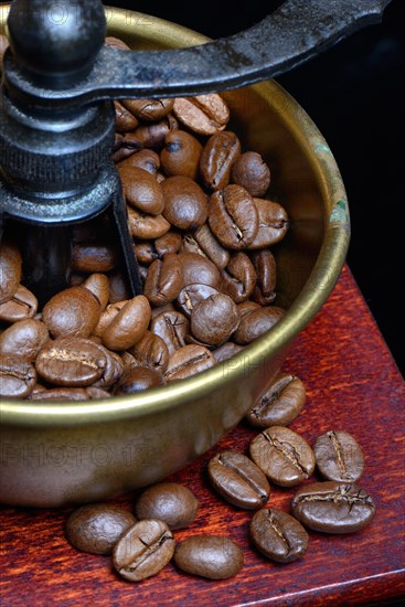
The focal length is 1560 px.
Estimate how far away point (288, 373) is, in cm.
24.4
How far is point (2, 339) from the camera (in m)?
0.215
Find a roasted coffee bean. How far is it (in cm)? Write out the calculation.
Position in the image: (333, 507)
Endpoints: (291, 503), (374, 510)
Span in the image = sqrt((374 - 291)^2 + (510 - 503)^2) = 83 px
Physical span: about 1.2 cm
Depth = focal length * physical span / span in the image = 1560 * 1.2 / 83 = 22.6 cm
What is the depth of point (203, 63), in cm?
19.9
